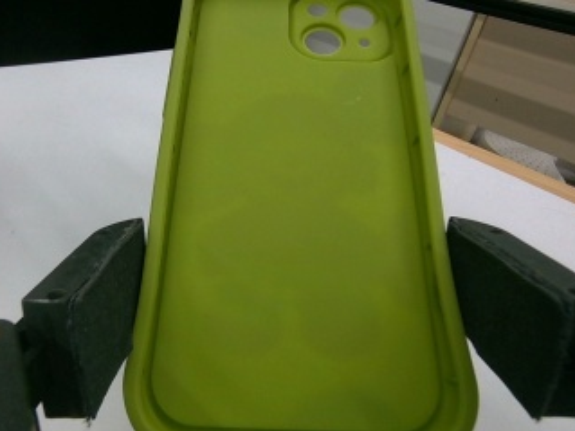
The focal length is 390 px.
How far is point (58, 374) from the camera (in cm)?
6.0
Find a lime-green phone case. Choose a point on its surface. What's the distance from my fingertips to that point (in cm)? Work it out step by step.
Where the fingertips would meet: at (291, 239), depth ~ 11.2 cm
Lime-green phone case: at (300, 338), depth ~ 8.1 cm
Forward = object depth - fingertip depth = 8.1 - 11.2 = -3.1 cm
Right of the fingertips ~ -0.1 cm
Down from the fingertips ~ 1.9 cm
Total distance = sqrt(forward**2 + right**2 + down**2) = sqrt((-3.1)**2 + (-0.1)**2 + 1.9**2) = 3.6 cm
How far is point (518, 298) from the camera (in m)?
0.07
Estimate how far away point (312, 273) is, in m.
0.09
